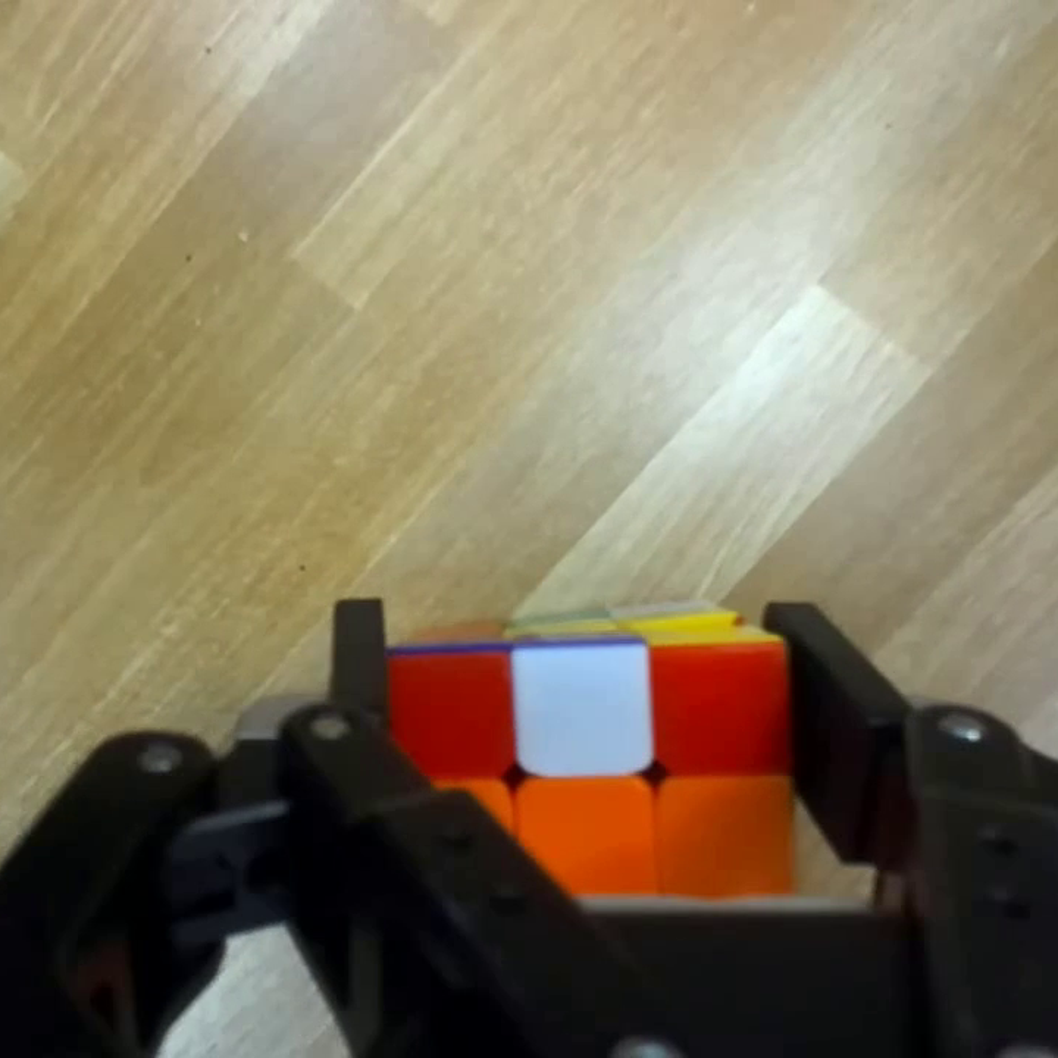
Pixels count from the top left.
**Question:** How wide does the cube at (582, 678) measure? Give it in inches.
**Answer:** Something like 0.7 in.

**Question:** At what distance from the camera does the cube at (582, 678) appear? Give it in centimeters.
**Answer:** About 14.8 cm from the camera.

